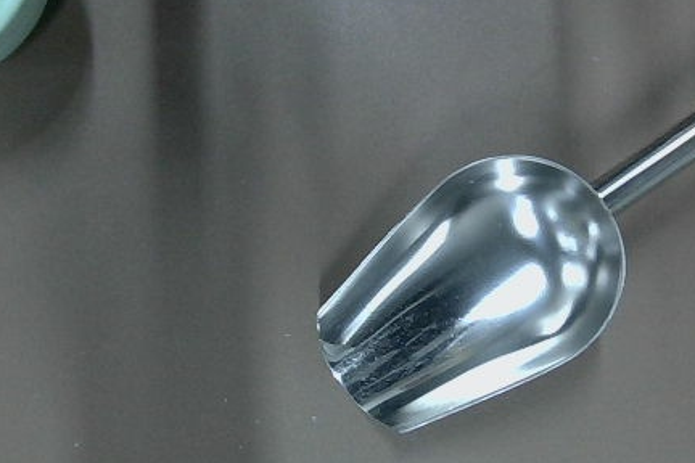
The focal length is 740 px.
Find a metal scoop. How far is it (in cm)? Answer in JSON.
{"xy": [494, 282], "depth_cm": 35.3}
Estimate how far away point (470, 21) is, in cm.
36.9
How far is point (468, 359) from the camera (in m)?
0.358
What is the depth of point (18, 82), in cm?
36.0
